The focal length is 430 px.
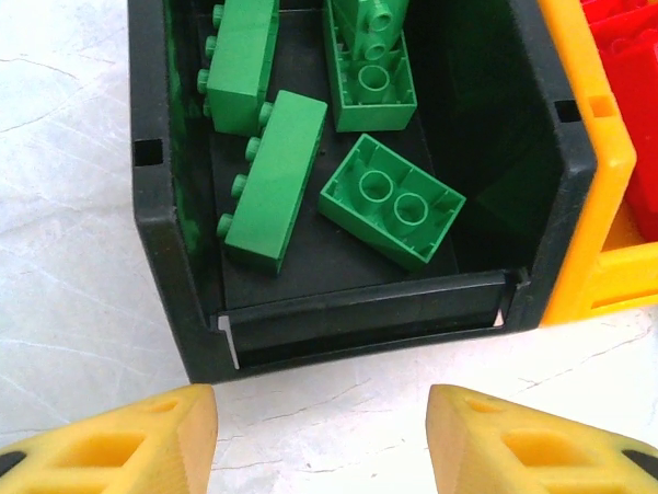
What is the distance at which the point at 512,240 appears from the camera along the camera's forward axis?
0.472ft

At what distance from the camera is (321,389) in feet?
0.552

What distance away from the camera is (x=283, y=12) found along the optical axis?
0.209 m

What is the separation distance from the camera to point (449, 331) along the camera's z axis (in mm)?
148

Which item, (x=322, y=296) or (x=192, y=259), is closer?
(x=192, y=259)

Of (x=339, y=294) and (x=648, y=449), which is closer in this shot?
(x=648, y=449)

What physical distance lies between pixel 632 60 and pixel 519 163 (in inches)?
2.49

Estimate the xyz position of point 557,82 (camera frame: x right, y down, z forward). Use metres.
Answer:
(0.065, -0.046, 0.122)

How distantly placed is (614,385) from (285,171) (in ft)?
0.541

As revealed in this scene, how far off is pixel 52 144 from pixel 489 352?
206 mm

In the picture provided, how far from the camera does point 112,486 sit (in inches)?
2.15

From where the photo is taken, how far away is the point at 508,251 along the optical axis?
14.7 centimetres

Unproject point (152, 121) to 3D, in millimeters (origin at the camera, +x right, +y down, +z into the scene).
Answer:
(-43, -31, 104)

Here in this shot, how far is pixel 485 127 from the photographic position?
150mm

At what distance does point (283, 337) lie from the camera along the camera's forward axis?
131 millimetres

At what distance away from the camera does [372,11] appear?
0.154 m

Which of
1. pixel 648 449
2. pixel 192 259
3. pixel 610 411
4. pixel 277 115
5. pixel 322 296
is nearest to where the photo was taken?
pixel 648 449

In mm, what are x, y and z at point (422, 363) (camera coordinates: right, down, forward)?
(38, 47, 176)

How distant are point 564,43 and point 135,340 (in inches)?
6.94

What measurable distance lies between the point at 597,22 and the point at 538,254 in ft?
0.363

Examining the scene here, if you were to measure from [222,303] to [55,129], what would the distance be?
109 mm

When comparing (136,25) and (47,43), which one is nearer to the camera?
(136,25)

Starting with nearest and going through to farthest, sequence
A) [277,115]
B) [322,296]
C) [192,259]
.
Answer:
[192,259] → [322,296] → [277,115]
